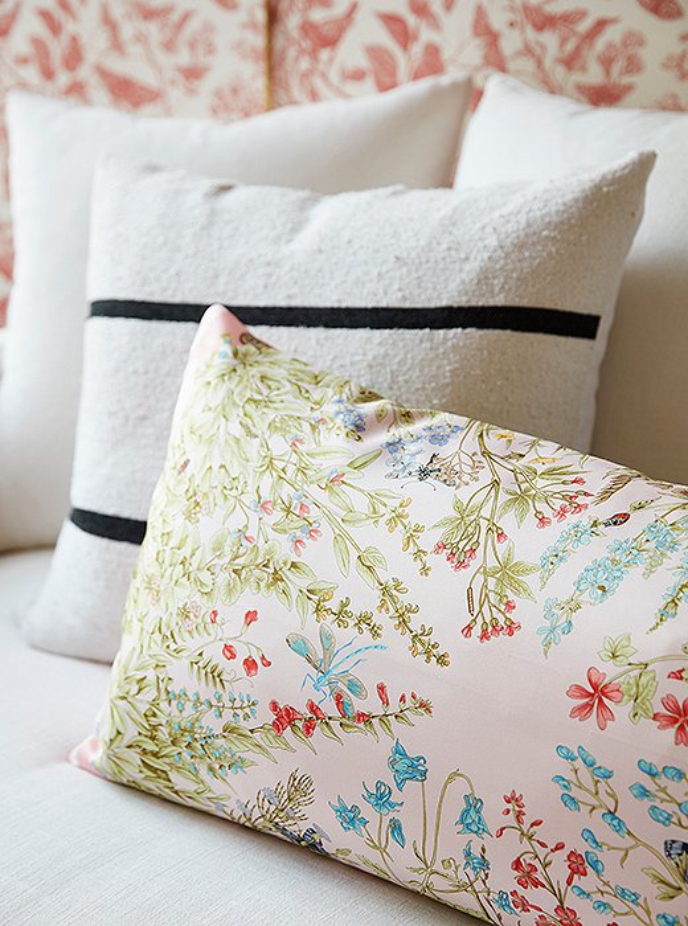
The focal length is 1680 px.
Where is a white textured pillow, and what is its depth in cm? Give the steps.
Location: (335, 308)
Edges: (81, 420), (642, 203)
Size in the image = √((642 − 81)² + (420 − 203)²) = 602 px
Real size ≈ 51.0 cm
Depth = focal length × real size ÷ size in the image = 1680 × 51.0 ÷ 602 = 142.3 cm
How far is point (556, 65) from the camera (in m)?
1.756
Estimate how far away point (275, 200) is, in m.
1.487
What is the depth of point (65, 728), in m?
1.420
